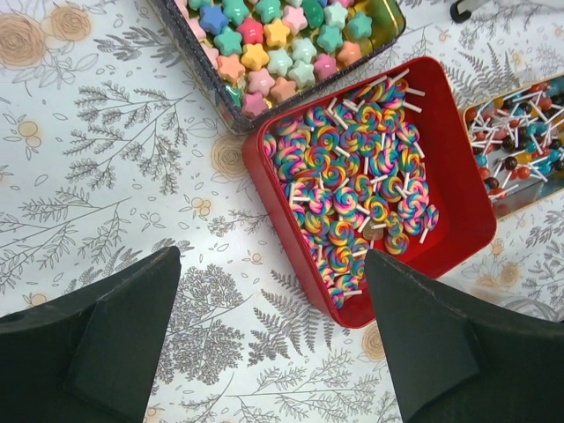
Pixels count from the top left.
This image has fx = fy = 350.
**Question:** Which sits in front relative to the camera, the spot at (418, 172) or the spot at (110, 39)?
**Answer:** spot at (110, 39)

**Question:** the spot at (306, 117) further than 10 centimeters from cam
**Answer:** Yep

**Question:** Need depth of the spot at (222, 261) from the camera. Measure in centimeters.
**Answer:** 30.4

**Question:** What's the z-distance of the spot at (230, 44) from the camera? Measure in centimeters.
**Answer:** 28.1

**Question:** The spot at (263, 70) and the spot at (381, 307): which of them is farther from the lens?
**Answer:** spot at (263, 70)

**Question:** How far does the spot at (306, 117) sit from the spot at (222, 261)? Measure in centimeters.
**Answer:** 14.9

